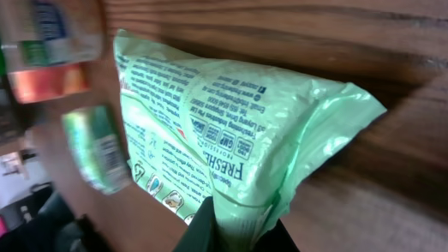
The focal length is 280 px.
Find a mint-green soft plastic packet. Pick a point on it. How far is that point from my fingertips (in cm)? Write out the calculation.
Where the fingertips would meet: at (240, 212), depth ≈ 9.5 cm
Mint-green soft plastic packet: at (236, 124), depth ≈ 7.6 cm
Forward = object depth - fingertip depth = 7.6 - 9.5 = -1.9 cm
Right of the fingertips ≈ -0.1 cm
Down from the fingertips ≈ -3.1 cm
Total distance = √(forward² + right² + down²) = √((-1.9)² + (-0.1)² + (-3.1)²) = 3.6 cm
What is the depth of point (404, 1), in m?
0.071
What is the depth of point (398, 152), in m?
0.083
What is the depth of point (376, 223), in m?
0.095
